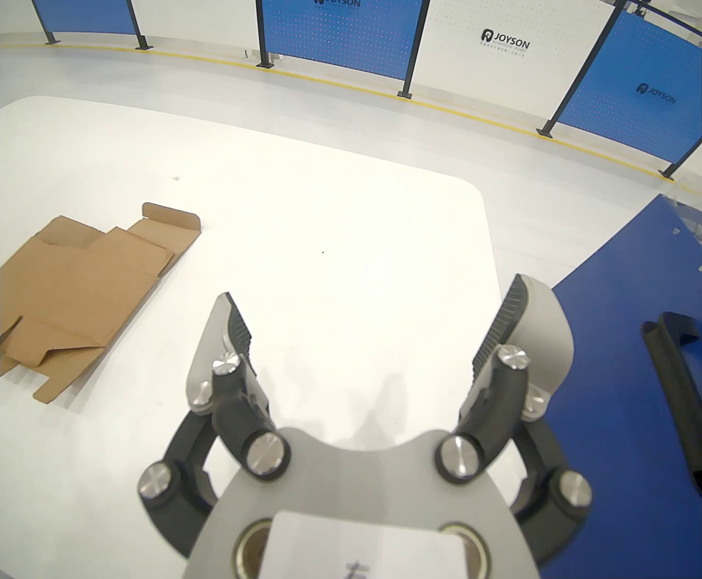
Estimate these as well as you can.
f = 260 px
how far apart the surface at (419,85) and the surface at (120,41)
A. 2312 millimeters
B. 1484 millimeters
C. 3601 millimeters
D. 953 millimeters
C. 3601 millimeters
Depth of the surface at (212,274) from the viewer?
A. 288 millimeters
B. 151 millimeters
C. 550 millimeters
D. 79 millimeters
A. 288 millimeters
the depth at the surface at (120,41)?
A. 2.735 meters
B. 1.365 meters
A. 2.735 meters
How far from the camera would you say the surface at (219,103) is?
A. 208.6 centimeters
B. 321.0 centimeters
A. 208.6 centimeters
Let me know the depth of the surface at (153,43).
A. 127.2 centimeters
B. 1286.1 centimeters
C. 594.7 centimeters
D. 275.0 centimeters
D. 275.0 centimeters
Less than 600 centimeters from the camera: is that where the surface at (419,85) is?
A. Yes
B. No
A. Yes
